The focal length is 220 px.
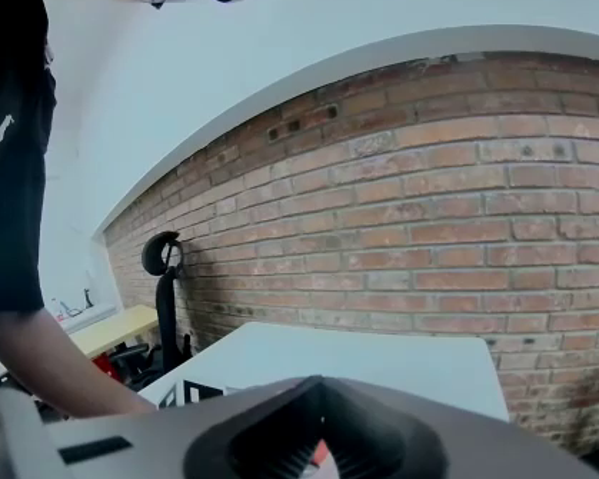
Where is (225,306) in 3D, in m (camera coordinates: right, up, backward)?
(-0.323, -0.277, -0.888)

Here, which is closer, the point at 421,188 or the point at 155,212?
the point at 421,188

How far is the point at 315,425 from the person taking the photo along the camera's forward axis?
0.272 ft

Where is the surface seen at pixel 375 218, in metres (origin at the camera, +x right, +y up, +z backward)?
(0.188, 0.057, -0.522)

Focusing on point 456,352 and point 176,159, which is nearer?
point 456,352

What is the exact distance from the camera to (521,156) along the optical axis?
1.060 ft

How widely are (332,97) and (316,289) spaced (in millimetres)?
545

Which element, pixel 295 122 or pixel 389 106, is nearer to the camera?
pixel 389 106

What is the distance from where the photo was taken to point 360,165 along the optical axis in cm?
52.7

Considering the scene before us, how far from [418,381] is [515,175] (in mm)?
501

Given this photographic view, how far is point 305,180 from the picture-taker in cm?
61.6

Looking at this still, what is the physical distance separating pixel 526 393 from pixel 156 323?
166.6 cm

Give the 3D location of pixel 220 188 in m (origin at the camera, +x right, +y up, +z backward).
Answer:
(-0.292, 0.193, -0.803)

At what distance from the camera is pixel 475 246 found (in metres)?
0.397

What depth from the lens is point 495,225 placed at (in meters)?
0.369

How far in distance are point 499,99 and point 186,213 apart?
1.140 metres

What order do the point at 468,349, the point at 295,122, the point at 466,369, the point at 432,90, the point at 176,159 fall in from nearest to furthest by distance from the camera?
the point at 466,369, the point at 468,349, the point at 432,90, the point at 295,122, the point at 176,159

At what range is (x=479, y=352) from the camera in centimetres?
33.7

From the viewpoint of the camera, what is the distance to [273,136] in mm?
655

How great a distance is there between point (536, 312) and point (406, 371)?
0.369 meters

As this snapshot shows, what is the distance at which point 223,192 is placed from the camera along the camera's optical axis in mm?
798

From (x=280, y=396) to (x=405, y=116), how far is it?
1.923 feet

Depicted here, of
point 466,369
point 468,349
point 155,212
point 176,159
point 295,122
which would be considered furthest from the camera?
point 155,212
